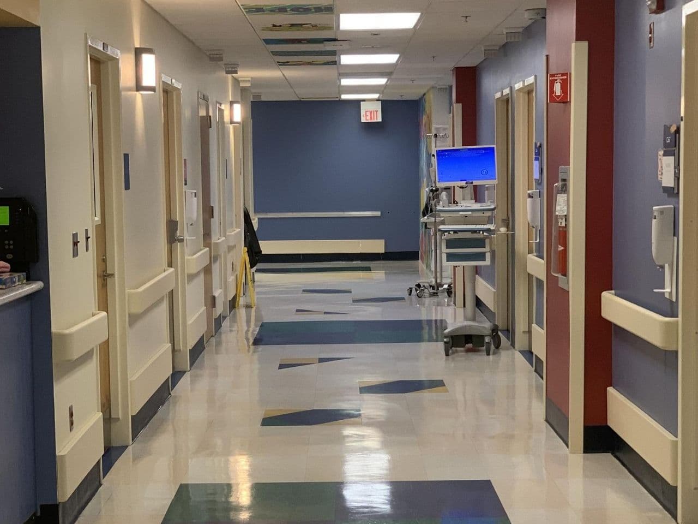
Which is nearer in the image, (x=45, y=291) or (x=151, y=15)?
(x=45, y=291)

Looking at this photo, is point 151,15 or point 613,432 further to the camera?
point 151,15

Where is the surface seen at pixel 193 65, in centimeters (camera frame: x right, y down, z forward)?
(-142, -180, 860)

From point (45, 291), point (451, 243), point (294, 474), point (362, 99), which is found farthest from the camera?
point (362, 99)

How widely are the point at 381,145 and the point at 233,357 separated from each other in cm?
990

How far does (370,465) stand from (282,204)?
12.9m

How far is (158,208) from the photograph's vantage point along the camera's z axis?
688 cm

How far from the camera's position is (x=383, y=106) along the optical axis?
17.6 meters

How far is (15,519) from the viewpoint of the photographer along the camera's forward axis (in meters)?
3.88

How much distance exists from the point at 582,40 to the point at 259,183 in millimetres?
12791

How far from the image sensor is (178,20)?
722 centimetres

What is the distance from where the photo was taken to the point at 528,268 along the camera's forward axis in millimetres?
7812

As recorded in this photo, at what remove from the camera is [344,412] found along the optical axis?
6.31 meters

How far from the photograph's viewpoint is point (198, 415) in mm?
6328

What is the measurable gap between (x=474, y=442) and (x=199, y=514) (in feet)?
6.07

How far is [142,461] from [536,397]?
9.36 feet

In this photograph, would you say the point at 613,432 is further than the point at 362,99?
No

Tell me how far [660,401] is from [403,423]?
198cm

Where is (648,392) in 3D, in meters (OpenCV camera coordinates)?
(1.47, 0.64, 4.61)

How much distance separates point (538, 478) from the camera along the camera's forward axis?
15.9 ft

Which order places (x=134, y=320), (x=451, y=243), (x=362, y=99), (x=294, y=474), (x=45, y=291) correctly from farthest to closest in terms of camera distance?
(x=362, y=99) → (x=451, y=243) → (x=134, y=320) → (x=294, y=474) → (x=45, y=291)

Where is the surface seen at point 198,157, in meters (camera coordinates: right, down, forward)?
(-1.41, -0.98, 8.84)

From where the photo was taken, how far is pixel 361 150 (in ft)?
58.1
